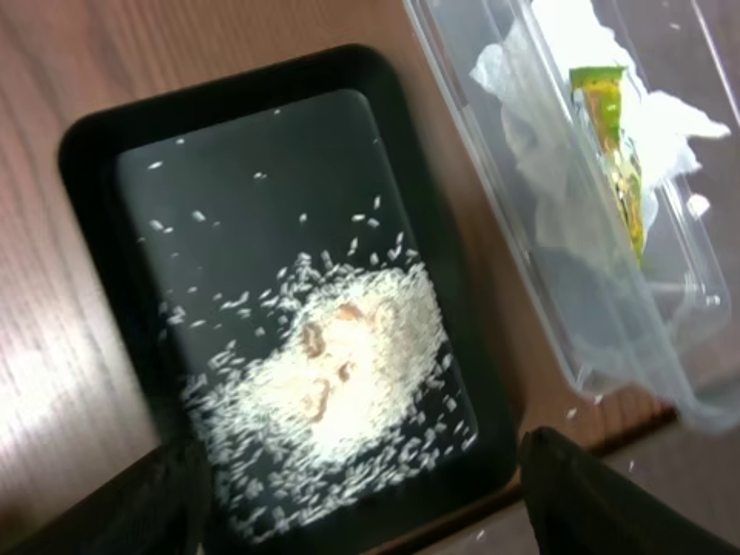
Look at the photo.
Given the rice at pixel (344, 363) and the point at (672, 421), return the one closer to the camera. It may not be in the frame, in which case answer "can't see it".
The rice at pixel (344, 363).
Give a pixel on the green-and-yellow wrapper, and its distance along the optical axis in mm. It may not be in the frame, in which case answer "can't see it".
(609, 139), 327 millimeters
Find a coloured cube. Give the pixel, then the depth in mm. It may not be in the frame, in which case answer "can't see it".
can't see it
Find a crumpled tissue. Give the pixel, then the depth in mm. It may not be in the frame, in which case answer "can't see it".
(541, 170), 285 millimeters
